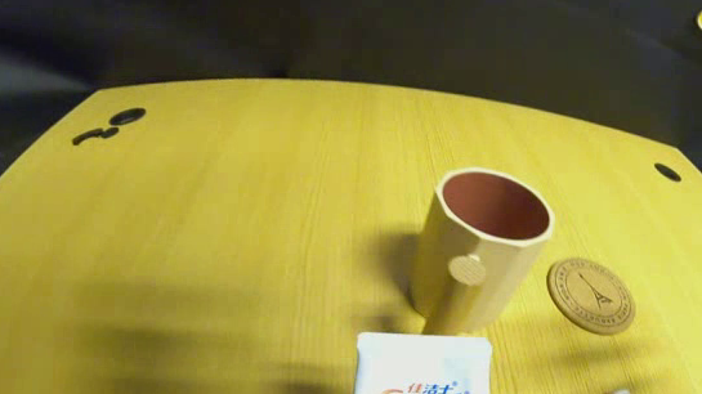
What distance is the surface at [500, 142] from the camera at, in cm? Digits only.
52.9
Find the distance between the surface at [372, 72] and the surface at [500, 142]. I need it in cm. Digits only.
22.3
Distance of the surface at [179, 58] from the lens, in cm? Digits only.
56.7
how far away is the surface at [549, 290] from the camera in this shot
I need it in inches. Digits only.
12.3
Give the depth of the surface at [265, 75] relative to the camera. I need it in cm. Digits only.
61.2
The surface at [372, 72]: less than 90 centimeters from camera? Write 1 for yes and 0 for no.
1
